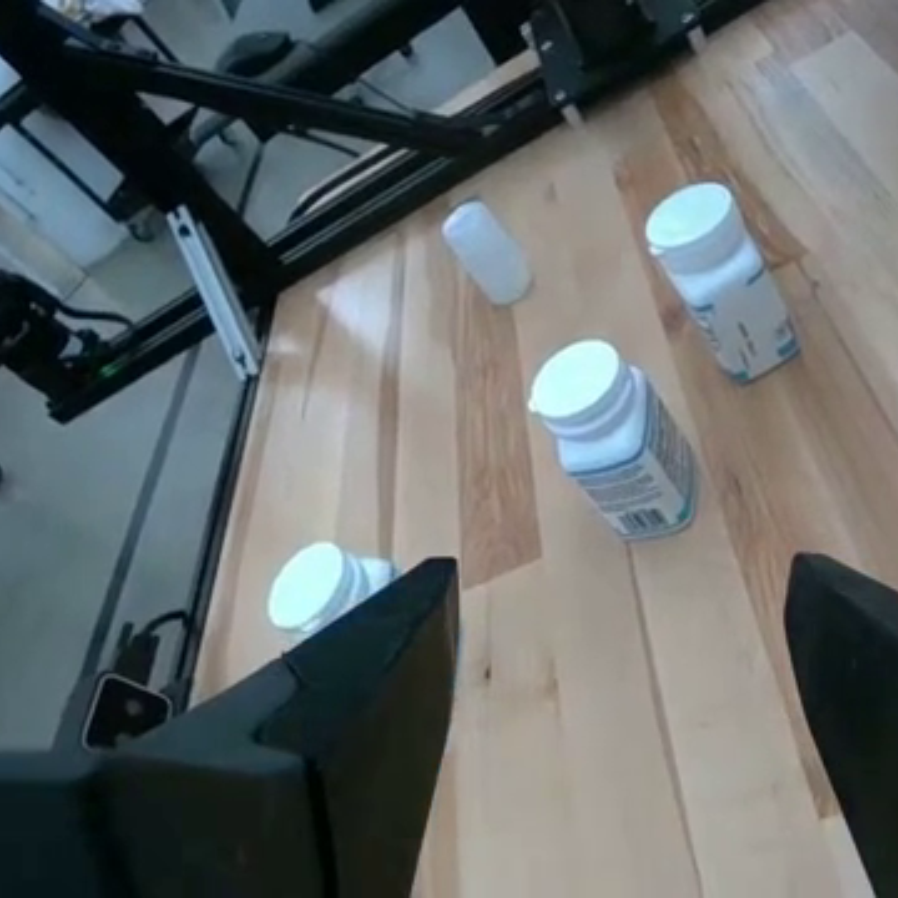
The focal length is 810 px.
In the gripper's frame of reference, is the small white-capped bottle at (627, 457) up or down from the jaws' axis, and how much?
Down 0.057 m
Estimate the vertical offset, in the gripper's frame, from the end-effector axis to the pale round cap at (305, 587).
Down 0.111 m
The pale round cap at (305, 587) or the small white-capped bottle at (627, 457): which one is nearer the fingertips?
The small white-capped bottle
